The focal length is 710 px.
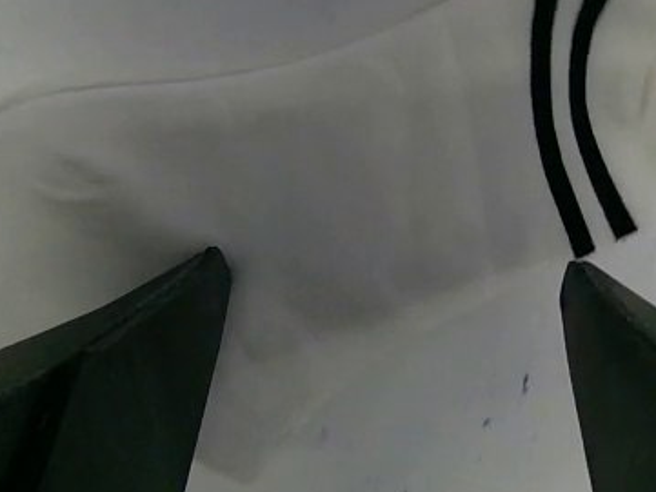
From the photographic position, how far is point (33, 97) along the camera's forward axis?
13.4 centimetres

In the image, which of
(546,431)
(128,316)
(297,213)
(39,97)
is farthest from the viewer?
(546,431)

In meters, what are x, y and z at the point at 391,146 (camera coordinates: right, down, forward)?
(0.015, -0.023, 0.162)

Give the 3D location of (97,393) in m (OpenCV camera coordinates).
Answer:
(-0.029, 0.019, 0.098)

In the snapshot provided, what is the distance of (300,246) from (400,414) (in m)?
0.061

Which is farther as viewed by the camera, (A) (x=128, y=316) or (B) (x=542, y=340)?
(B) (x=542, y=340)

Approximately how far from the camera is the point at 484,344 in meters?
0.197

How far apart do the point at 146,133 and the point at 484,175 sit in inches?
3.18

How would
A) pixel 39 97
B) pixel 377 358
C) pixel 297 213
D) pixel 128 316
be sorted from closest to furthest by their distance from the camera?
pixel 128 316 < pixel 39 97 < pixel 297 213 < pixel 377 358

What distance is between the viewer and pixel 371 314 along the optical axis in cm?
18.0

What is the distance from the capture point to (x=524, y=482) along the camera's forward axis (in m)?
0.227

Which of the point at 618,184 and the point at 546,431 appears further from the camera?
the point at 546,431

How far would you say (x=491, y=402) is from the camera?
20.7 cm

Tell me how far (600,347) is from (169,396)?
0.072 metres

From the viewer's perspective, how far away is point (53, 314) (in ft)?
0.499

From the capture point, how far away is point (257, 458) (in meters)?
0.185

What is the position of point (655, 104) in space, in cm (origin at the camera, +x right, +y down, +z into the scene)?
(9.0, -3.9, 18.4)

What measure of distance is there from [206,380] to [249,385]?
34 millimetres

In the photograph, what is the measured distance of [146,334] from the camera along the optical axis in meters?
0.113

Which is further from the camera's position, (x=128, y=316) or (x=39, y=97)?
(x=39, y=97)

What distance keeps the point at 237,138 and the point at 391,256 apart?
0.162ft

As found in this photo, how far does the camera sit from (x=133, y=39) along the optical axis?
0.135 meters
